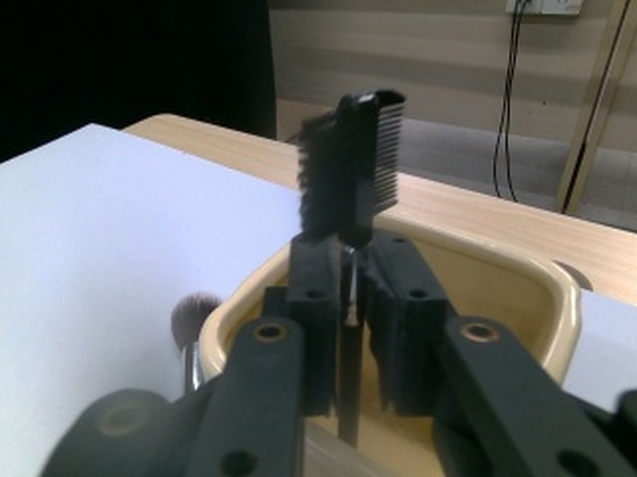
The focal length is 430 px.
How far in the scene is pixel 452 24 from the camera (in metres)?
1.24

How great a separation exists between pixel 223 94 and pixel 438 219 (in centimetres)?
109.5

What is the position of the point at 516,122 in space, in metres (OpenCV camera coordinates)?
(0.594, -0.350, 1.304)

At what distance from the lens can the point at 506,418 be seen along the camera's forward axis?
0.174 feet

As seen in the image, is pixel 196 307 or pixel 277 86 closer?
pixel 196 307

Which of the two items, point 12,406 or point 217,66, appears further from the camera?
point 217,66

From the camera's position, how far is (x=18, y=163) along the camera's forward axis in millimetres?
473

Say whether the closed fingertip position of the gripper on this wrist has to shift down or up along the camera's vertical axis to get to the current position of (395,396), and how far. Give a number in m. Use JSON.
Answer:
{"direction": "down", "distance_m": 0.023}

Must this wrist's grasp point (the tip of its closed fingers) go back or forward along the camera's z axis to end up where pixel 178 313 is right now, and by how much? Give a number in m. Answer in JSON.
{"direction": "forward", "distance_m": 0.124}

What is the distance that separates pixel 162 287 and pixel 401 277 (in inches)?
9.51

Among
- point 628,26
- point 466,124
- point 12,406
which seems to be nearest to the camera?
point 12,406

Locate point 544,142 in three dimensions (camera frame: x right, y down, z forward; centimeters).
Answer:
(67.5, -28.9, 129.9)

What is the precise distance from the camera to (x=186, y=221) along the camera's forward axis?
0.35m

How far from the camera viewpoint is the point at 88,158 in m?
0.47

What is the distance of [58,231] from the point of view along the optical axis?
13.99 inches

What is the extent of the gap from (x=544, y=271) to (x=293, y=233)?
0.719 feet

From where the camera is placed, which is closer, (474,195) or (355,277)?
(355,277)

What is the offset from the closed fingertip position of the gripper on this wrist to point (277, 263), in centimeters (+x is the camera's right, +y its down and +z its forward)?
(-1.7, 0.0, 0.2)

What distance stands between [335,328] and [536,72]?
1354 mm

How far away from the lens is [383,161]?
3.54 inches

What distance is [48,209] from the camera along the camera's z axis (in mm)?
387

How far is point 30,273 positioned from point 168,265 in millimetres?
107

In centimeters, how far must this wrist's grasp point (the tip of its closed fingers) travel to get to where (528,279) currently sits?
5.5

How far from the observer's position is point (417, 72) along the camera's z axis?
4.537ft

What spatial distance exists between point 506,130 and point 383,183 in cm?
138.7

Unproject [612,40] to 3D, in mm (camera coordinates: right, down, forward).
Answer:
(722, -488, 1070)

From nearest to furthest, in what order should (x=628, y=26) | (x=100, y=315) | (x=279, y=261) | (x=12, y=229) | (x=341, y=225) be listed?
(x=341, y=225) → (x=279, y=261) → (x=100, y=315) → (x=12, y=229) → (x=628, y=26)
